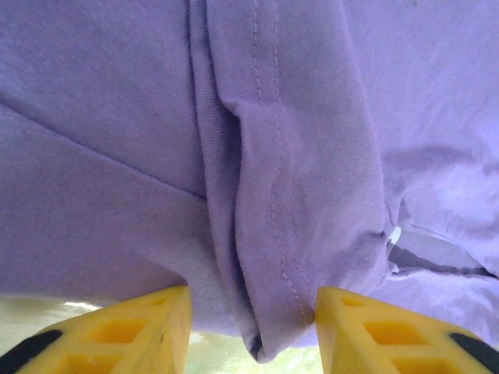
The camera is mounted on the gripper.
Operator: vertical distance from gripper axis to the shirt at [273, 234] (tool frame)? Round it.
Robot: up by 1cm
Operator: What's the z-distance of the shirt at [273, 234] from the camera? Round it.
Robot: approximately 10cm
